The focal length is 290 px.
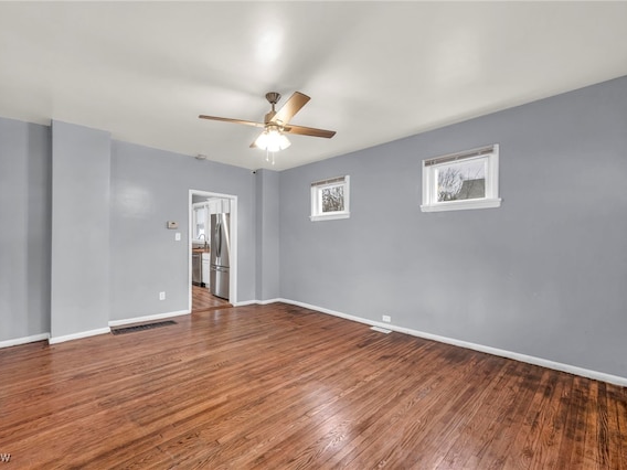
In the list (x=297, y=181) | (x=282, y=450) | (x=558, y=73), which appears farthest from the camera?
(x=297, y=181)

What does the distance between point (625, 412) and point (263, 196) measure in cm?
526

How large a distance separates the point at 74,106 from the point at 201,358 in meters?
3.02

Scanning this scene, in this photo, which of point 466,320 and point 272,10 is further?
point 466,320

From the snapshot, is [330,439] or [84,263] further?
[84,263]

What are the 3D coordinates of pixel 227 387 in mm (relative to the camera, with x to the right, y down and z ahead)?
(-738, 1314, 2487)

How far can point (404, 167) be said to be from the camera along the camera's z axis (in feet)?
13.5

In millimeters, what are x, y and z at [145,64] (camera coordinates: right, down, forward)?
(-1365, -1381, 2316)

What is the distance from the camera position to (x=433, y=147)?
386cm

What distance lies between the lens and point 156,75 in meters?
2.47

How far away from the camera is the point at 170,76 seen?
2.49m

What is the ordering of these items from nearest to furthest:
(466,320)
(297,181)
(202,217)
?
(466,320) → (297,181) → (202,217)

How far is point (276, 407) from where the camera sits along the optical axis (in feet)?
7.25

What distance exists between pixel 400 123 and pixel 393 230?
1.44 m

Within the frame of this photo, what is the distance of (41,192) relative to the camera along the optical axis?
11.5ft

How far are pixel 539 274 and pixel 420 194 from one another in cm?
157

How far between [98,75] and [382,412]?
361cm

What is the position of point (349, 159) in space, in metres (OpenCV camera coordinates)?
(0.58, -1.24, 4.83)

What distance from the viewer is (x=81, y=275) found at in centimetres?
357

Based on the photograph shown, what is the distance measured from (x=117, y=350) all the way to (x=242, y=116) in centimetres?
300

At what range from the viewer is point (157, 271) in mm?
4555

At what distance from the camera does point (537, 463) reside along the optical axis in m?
1.74

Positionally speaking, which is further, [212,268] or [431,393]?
[212,268]
